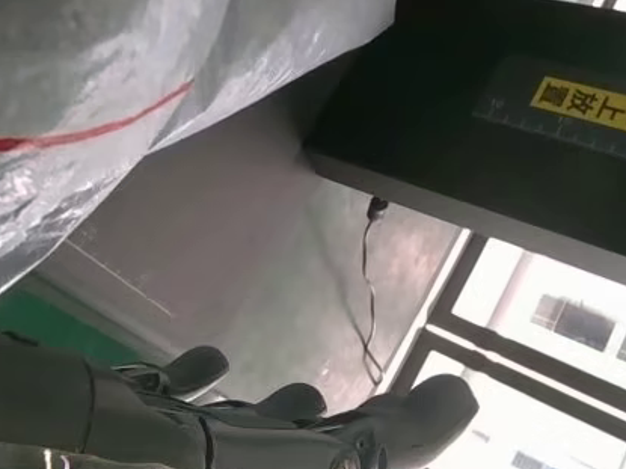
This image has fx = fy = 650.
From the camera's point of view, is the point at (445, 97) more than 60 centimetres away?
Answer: No
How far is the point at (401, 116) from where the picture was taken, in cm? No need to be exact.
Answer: 35 centimetres
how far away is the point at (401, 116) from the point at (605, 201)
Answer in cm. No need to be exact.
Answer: 11 centimetres
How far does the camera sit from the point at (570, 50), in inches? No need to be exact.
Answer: 13 inches
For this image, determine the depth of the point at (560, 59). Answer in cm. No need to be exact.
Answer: 33 centimetres
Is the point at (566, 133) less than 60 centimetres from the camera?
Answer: Yes
